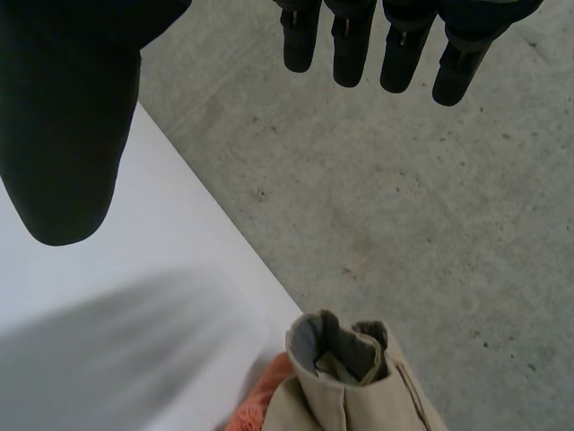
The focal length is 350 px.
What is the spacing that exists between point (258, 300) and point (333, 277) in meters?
0.173

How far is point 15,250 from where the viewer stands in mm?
224

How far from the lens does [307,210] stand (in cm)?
62.8

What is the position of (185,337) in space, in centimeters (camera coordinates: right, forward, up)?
(-8.6, 30.6, -10.8)

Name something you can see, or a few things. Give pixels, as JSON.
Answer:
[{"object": "orange cloth", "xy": [255, 413]}, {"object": "crumpled beige garment", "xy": [359, 387]}]

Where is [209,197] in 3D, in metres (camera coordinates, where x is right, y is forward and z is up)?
(-0.133, 0.635, 0.026)

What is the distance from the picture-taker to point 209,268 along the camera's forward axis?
43.6 centimetres

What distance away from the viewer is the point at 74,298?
0.238 metres

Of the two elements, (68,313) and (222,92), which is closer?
(68,313)

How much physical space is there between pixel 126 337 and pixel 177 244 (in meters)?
0.166

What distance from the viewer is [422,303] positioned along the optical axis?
0.592 meters

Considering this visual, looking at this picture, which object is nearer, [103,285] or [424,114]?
[103,285]

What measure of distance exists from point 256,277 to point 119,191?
0.250m

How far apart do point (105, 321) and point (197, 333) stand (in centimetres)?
9.8

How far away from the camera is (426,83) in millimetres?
583

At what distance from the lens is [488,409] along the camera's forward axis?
0.575 metres

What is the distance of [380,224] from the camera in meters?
0.603
